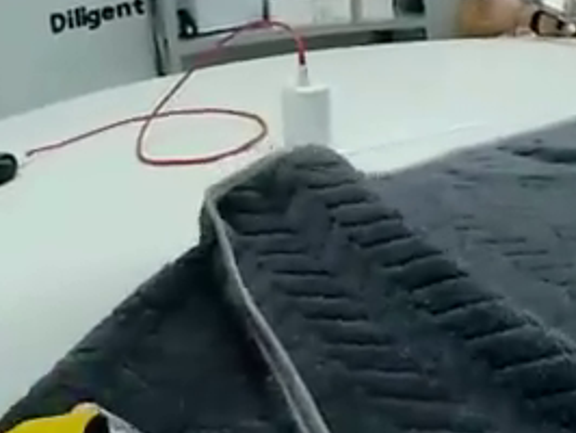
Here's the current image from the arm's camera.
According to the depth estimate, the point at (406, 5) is 2.6 meters from the camera.
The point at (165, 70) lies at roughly 2.2 meters from the camera.
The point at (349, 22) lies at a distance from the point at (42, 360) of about 2.4 meters.
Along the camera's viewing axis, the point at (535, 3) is 1.2 meters out.
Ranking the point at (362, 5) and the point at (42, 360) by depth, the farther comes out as the point at (362, 5).
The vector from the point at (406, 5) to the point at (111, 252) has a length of 2.8 meters.
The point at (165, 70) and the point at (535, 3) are 1.7 meters apart.
